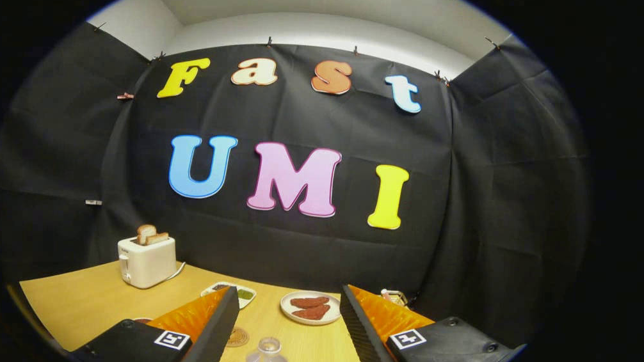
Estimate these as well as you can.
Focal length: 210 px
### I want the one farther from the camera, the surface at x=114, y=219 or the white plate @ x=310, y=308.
the surface at x=114, y=219

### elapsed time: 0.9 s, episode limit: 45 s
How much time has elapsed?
0.9 s

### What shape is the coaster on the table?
Round

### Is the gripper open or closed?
The gripper is open.

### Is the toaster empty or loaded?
It is loaded, with bread sticking out of the top.

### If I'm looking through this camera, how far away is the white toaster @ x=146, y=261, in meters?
~0.407 meters

